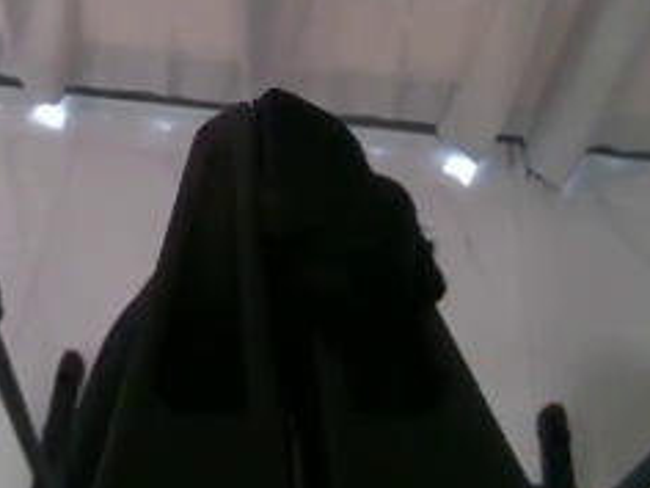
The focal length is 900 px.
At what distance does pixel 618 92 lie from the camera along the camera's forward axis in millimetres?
1546

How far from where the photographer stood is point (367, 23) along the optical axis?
5.072 ft

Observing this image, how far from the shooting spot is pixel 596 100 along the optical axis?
59.72 inches

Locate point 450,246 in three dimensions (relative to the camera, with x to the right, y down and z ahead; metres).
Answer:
(0.207, 0.002, 1.585)

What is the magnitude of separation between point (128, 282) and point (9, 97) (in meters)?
0.472

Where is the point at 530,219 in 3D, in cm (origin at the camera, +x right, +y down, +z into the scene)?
(35.1, -4.7, 164.0)

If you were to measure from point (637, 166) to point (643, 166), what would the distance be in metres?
0.010

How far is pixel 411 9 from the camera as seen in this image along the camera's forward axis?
59.53 inches

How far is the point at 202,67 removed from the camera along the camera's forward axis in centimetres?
162.8

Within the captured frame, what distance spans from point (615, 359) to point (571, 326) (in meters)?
0.080

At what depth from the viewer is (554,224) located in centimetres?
164.0

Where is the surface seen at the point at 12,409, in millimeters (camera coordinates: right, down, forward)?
(-361, 192, 1004)

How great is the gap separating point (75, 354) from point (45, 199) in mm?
339

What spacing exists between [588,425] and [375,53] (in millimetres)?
698

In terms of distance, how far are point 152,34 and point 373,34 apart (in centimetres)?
39.6

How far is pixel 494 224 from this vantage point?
5.323 ft

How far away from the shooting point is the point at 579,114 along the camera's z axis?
5.067ft

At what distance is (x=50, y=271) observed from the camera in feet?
4.766
